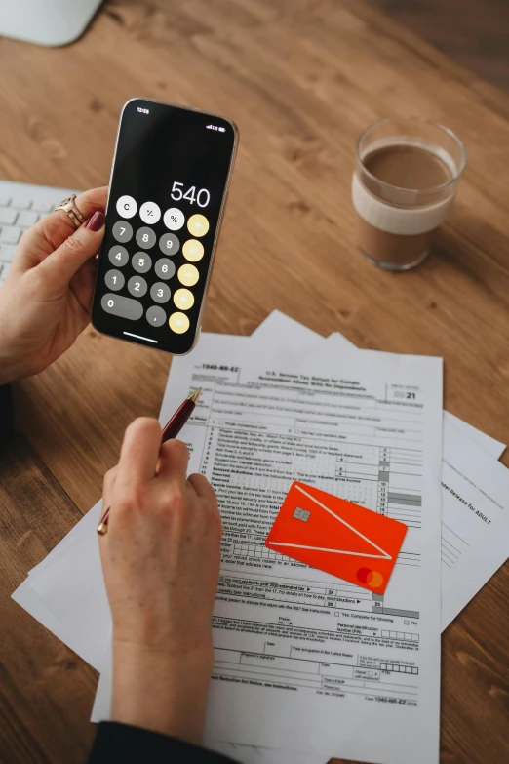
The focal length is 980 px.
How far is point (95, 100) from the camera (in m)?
0.780
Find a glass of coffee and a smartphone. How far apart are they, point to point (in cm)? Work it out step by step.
Glass of coffee: pixel (403, 187), depth ≈ 65.3 cm
Smartphone: pixel (162, 223), depth ≈ 61.3 cm
Offset across the image ≈ 16.0 cm
Depth offset = 65.3 − 61.3 = 4.0 cm
Distance = √(offset across the image² + depth offset²) = √(16.0² + 4.0²) = 16.5 cm
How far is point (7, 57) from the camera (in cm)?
80.8
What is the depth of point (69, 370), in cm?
65.7
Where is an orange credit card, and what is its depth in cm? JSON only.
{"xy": [337, 537], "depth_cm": 59.3}
